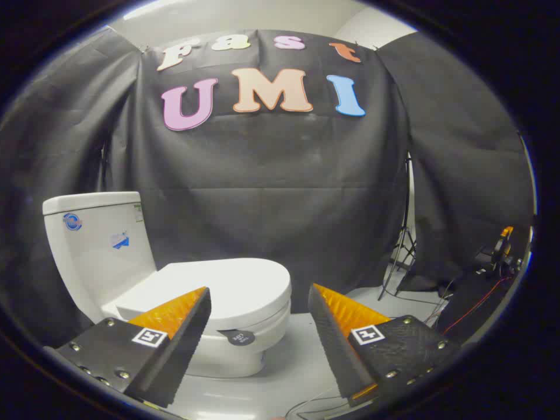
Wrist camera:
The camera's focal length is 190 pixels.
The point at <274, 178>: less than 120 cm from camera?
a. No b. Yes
b
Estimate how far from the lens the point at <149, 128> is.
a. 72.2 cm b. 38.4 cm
a
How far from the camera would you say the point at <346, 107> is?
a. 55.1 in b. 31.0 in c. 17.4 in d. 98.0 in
b
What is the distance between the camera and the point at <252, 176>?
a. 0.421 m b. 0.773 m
b
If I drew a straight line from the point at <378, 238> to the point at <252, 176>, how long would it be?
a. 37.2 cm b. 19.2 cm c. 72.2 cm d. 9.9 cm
c
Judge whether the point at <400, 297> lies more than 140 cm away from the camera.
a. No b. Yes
a
